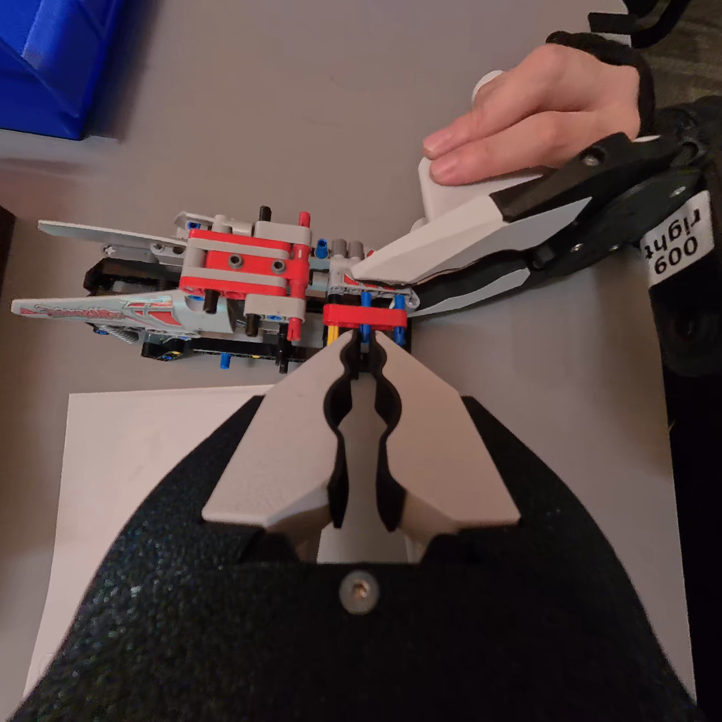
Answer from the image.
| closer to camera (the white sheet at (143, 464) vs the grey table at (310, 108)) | the white sheet |
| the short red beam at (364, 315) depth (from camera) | 14.9 cm |
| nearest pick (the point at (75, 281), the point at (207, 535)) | the point at (207, 535) |
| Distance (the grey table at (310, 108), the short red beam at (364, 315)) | 20.5 cm |
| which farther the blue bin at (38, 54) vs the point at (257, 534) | the blue bin at (38, 54) |
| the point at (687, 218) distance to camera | 15.6 cm |
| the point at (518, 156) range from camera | 14.1 cm |
